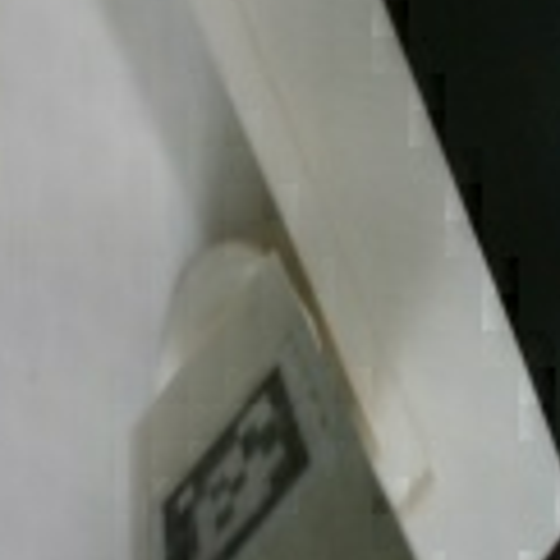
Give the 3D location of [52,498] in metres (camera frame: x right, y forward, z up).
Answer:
(-0.049, 0.154, -0.027)

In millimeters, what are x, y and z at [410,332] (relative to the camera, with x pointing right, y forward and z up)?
(24, 133, -5)

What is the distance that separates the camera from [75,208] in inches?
5.93

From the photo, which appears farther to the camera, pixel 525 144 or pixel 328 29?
pixel 525 144

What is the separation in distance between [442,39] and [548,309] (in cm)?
4.1

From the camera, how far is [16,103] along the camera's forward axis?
5.83 inches

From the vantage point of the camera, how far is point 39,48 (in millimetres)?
148

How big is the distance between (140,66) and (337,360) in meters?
0.054

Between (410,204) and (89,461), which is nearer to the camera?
(410,204)

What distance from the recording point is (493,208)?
0.532ft

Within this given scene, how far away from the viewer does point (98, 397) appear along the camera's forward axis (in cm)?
15.4

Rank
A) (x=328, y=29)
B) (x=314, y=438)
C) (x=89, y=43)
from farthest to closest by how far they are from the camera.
1. (x=89, y=43)
2. (x=328, y=29)
3. (x=314, y=438)

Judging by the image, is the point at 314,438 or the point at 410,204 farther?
the point at 410,204

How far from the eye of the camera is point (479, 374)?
135 mm

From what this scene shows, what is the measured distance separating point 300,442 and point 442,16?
91 millimetres

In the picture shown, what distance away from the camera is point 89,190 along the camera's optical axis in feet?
0.494

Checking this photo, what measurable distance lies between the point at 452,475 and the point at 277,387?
53 mm

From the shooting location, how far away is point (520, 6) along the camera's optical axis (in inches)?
6.30

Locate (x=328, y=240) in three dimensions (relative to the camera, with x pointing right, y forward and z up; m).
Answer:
(0.009, 0.130, 0.004)

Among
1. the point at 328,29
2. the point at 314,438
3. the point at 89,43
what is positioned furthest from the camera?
the point at 89,43

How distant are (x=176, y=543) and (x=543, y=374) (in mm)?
105

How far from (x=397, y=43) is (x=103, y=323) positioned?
2.70 inches

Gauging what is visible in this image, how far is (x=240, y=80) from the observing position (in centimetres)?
12.7
